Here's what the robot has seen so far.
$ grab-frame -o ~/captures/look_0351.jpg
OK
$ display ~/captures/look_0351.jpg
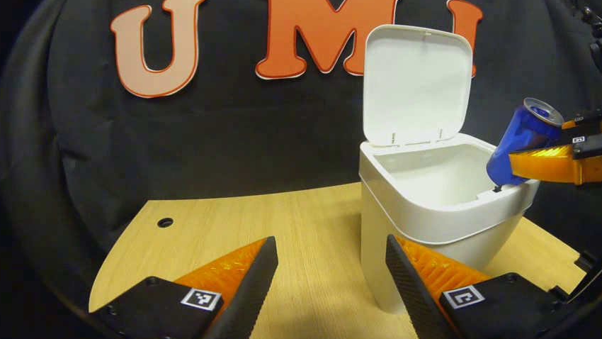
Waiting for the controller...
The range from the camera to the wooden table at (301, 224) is 0.597 meters.
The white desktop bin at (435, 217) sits 0.160 meters from the camera.
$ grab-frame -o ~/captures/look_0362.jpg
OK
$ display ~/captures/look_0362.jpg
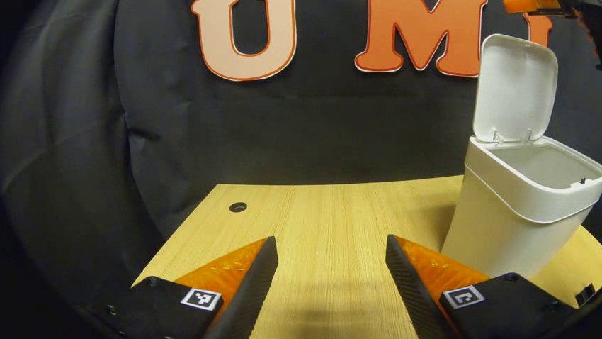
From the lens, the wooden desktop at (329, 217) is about 0.602 meters away.
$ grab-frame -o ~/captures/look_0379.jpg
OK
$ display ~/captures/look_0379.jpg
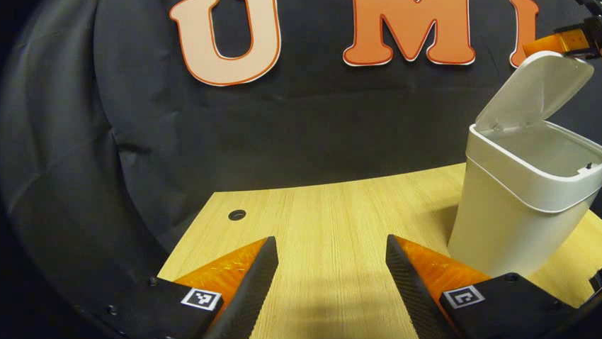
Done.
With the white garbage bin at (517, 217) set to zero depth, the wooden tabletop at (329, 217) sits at 0.423 meters.
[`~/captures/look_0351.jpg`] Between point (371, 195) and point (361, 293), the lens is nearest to point (371, 195).
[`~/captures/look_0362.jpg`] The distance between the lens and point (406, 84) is 0.477 meters.
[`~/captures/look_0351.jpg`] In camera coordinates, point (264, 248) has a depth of 0.137 meters.
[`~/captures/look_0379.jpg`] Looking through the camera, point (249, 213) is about 0.651 meters away.
